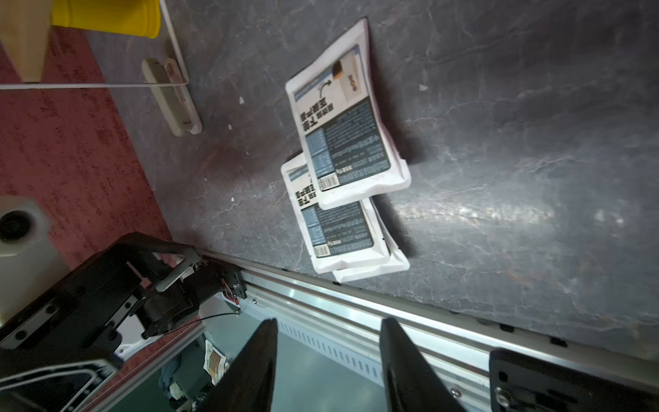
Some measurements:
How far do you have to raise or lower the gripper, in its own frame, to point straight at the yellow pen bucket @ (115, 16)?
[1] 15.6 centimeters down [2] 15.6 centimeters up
2

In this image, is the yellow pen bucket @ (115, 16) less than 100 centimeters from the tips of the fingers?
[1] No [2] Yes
2

